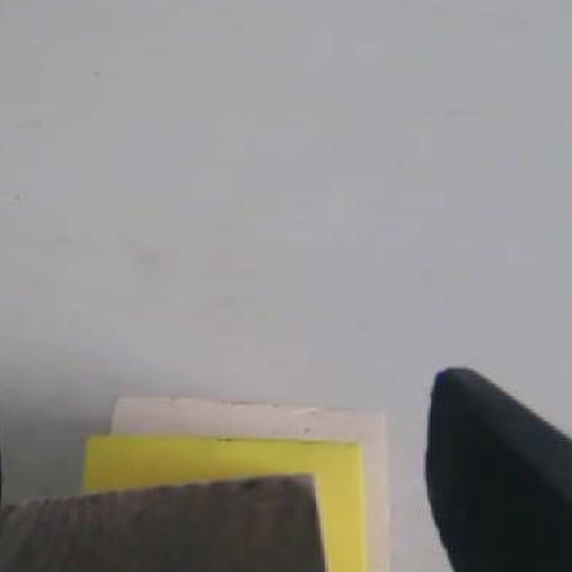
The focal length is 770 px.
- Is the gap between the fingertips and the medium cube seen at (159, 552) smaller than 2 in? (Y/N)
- Y.
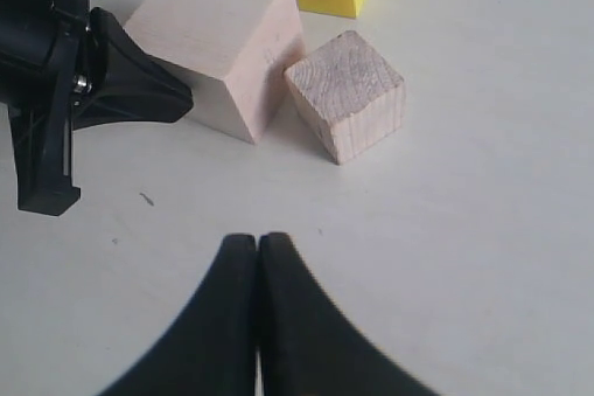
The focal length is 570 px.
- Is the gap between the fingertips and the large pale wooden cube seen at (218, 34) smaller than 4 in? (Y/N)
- N.
